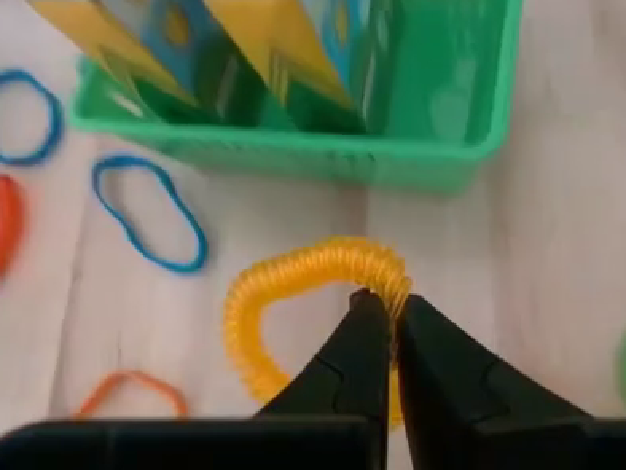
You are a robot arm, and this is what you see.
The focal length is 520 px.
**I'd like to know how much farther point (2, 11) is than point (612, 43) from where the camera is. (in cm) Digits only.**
13.1

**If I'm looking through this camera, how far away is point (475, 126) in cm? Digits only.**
19.2

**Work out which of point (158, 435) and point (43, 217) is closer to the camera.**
point (158, 435)

